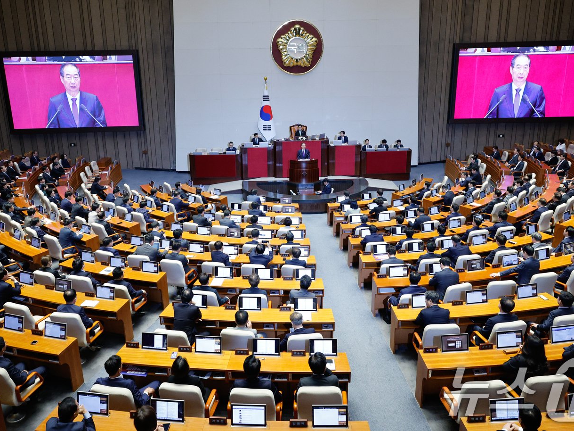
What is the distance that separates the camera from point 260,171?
16928 mm

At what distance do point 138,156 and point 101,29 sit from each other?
498 centimetres

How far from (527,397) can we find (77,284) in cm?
605

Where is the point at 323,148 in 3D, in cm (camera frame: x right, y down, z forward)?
(131, -239, 1670)

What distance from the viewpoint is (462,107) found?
18.4 m

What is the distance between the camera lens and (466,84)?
18075 millimetres

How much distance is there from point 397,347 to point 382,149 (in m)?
11.4

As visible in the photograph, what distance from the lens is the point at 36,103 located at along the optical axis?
18.1 meters

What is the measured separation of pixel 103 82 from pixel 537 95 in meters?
16.8

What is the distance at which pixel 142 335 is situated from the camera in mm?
5492

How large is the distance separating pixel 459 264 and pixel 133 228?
6933 millimetres

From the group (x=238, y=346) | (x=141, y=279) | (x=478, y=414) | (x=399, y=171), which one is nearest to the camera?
(x=478, y=414)

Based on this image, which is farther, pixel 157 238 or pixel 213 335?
pixel 157 238

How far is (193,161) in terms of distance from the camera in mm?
16923

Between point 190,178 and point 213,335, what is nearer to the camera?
point 213,335

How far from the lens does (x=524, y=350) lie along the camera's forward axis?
4.89m

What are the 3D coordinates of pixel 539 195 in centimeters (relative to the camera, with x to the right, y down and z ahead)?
(647, -51, 1184)

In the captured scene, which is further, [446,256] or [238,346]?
[446,256]

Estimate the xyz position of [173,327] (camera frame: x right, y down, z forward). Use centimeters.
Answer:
(-150, 149, 630)

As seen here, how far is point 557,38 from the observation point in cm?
1820

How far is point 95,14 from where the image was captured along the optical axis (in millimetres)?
17886

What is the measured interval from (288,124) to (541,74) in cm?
999

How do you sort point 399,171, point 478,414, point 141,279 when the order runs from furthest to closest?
point 399,171 > point 141,279 > point 478,414
